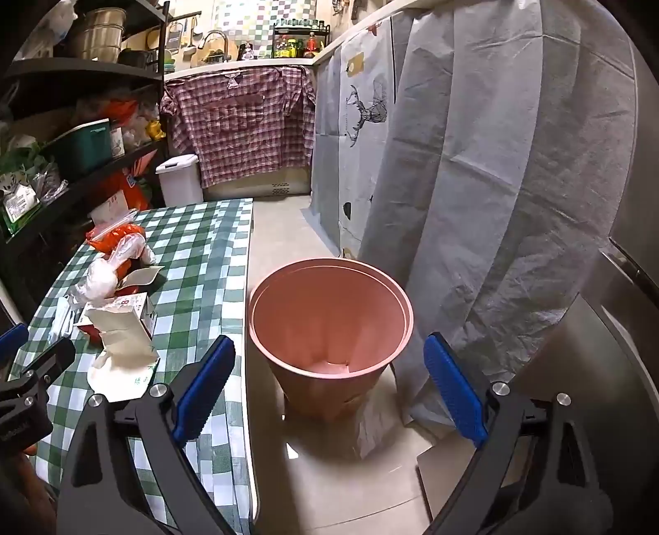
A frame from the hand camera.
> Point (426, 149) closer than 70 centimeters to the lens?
Yep
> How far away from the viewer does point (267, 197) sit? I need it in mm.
1478 millimeters
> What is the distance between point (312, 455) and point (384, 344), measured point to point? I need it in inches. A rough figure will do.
11 inches
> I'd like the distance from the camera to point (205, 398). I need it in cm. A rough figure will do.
8 centimeters
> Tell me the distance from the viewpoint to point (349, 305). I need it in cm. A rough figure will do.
51 centimeters
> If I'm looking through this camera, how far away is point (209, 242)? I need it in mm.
444 millimeters
